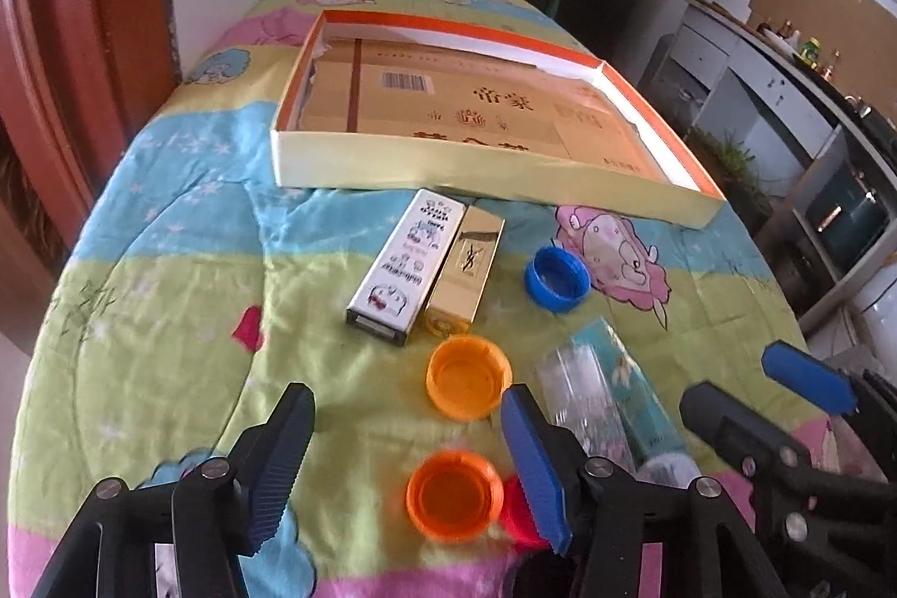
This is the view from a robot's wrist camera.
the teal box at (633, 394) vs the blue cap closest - the teal box
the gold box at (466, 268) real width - 0.7 inches
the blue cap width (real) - 1.2 inches
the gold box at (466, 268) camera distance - 6.1 inches
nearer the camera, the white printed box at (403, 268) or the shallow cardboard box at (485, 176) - the white printed box
